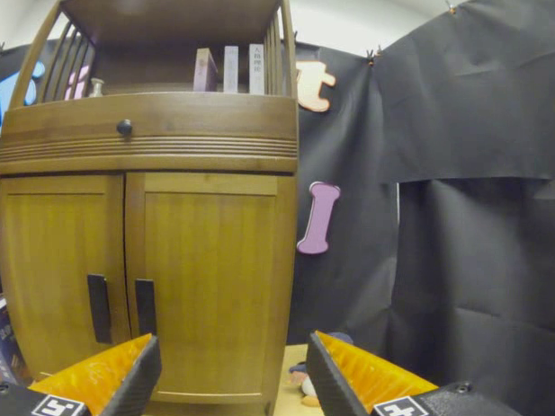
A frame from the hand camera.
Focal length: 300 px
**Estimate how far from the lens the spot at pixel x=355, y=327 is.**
1.117 metres

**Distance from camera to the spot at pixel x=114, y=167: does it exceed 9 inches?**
yes

